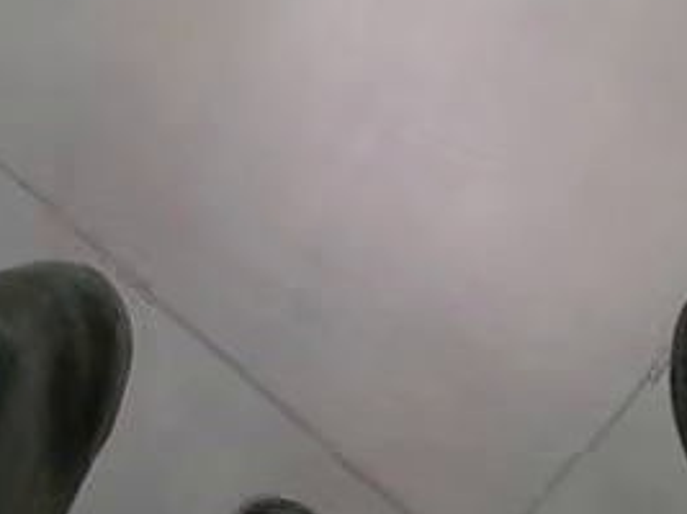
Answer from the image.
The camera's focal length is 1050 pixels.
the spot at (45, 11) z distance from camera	25.5 in
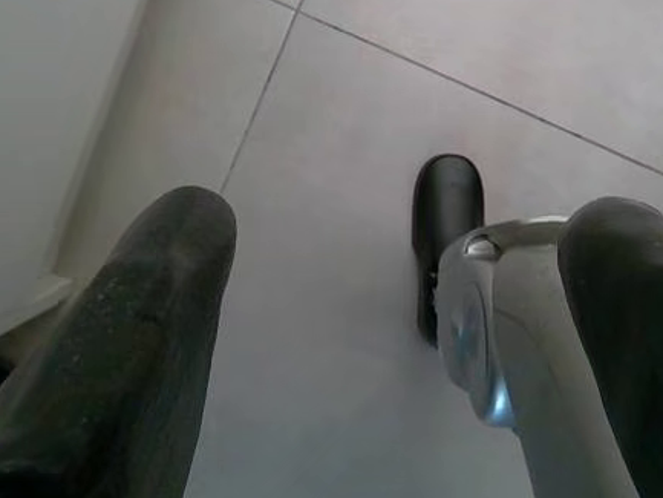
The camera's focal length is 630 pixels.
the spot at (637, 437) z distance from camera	3.0 in
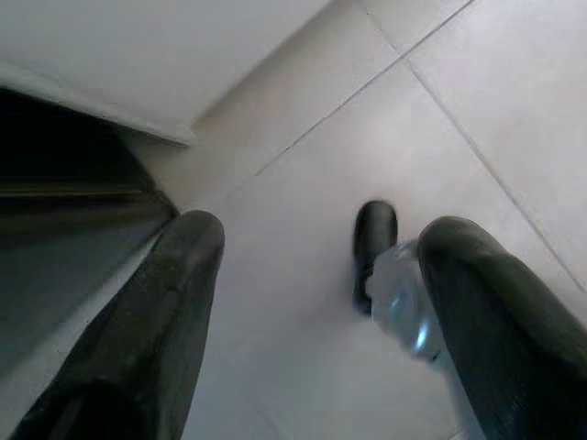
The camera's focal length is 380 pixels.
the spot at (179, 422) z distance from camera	2.8 in
